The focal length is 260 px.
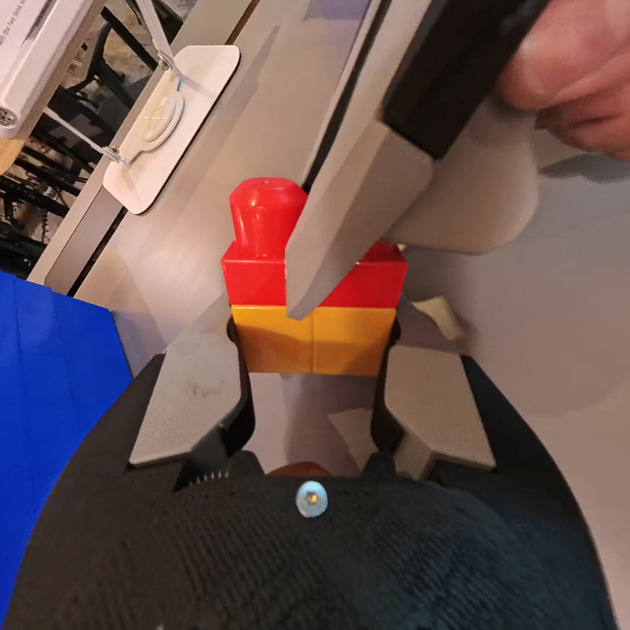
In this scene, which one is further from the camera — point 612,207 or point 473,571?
point 612,207

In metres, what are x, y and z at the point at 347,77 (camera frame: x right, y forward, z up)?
(0.010, 0.083, 0.074)

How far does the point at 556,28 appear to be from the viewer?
44mm

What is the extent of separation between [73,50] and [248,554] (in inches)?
13.34

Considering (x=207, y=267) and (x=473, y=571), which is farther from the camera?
(x=207, y=267)

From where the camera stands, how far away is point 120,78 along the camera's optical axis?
9.415 feet

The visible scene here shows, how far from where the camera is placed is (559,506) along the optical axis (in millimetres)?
52

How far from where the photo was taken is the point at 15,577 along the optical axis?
4.28 inches

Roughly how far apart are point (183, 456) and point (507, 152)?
10.3cm

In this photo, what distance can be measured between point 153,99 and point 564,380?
0.537 m

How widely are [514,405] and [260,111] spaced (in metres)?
0.311

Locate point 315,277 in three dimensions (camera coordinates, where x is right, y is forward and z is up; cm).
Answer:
(0.0, 7.6, 1.1)

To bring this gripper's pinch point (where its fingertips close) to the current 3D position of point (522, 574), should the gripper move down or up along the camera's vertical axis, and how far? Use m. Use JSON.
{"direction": "down", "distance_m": 0.055}

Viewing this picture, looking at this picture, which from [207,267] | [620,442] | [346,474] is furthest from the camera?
[207,267]

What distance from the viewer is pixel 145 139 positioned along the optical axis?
0.334 m

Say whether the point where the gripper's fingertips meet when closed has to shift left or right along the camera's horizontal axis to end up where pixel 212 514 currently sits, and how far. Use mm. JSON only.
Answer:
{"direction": "left", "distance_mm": 18}

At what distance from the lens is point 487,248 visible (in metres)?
0.077

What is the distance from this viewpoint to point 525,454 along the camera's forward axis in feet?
0.200

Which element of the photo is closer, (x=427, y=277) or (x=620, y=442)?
(x=620, y=442)

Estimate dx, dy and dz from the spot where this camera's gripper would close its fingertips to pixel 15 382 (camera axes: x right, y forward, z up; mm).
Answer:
(-187, 12, -57)

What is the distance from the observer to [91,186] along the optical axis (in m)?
0.413

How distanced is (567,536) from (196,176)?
1.136 ft

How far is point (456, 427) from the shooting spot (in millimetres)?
67

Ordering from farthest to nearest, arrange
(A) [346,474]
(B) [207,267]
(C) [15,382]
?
(B) [207,267], (C) [15,382], (A) [346,474]

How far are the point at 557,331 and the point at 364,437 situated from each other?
0.338 feet

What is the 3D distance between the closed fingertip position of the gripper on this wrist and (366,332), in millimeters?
55

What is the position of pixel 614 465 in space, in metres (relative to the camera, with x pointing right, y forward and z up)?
(0.113, 0.100, -0.057)
